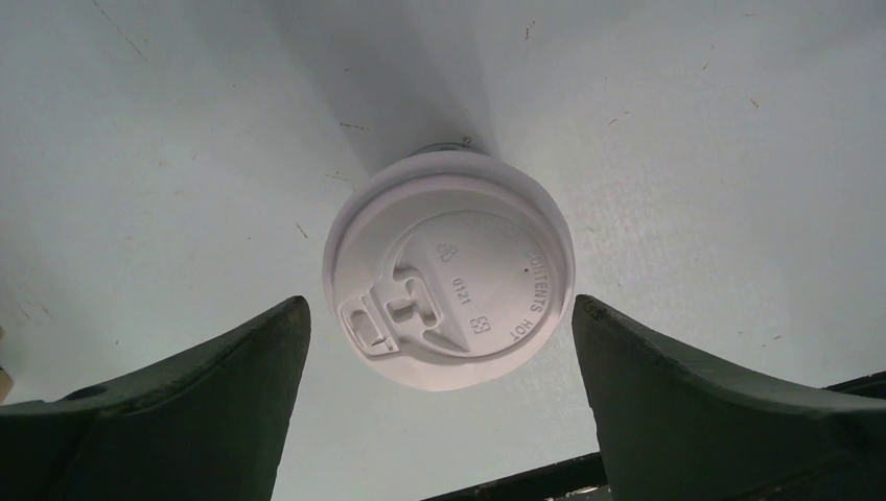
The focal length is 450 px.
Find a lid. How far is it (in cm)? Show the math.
Position in the image: (450, 260)
Endpoints: (345, 331), (555, 205)
Size in the image = √((555 - 345)² + (331 - 205)²) = 245 px
Real size ≈ 8.1 cm
Depth = focal length × real size / size in the image = 450 × 8.1 / 245 = 14.9 cm
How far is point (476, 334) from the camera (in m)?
0.156
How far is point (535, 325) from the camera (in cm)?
15.5
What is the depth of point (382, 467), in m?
0.336
